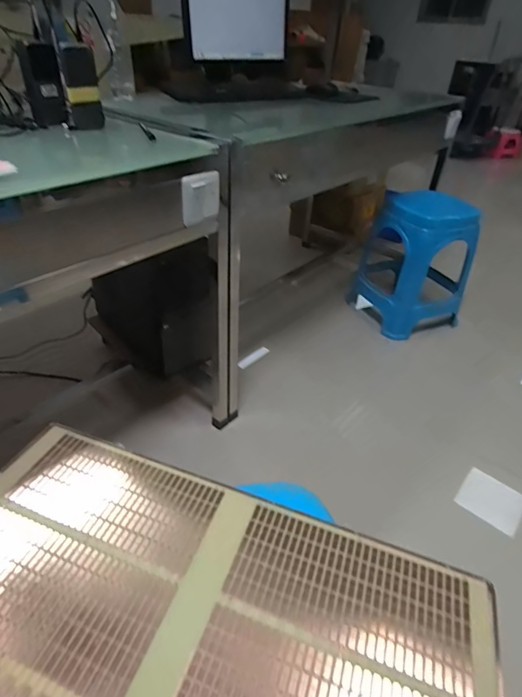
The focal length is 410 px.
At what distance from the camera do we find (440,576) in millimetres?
442

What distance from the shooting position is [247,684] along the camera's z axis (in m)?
0.35

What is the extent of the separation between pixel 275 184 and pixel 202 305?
0.34 meters

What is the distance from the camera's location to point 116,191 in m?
0.66

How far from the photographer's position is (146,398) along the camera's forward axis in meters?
1.24

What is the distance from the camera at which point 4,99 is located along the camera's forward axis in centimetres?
77.5

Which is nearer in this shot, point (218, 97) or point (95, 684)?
point (95, 684)

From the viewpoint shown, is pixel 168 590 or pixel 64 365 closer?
pixel 168 590

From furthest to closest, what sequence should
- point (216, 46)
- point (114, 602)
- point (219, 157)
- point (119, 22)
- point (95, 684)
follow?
point (216, 46) > point (119, 22) > point (219, 157) > point (114, 602) > point (95, 684)

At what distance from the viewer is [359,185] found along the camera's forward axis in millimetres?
2049

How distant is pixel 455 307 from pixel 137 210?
1.33 metres

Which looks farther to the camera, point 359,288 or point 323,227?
point 323,227

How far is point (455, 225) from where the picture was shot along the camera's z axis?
142.4 centimetres

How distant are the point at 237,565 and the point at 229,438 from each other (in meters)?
0.74

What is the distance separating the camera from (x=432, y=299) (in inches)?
61.50

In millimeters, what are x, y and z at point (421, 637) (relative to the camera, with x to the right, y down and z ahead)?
(154, 277, 394)

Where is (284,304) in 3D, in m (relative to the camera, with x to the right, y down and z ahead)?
(0.095, -0.179, 1.675)

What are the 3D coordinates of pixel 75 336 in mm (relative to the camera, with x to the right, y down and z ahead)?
(-624, -40, 1370)

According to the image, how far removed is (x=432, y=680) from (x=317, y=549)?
0.15 metres

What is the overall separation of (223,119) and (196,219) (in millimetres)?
659

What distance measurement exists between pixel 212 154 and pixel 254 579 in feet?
2.19

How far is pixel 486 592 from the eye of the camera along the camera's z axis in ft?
1.41

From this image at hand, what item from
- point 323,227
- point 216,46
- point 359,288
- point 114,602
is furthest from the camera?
point 323,227
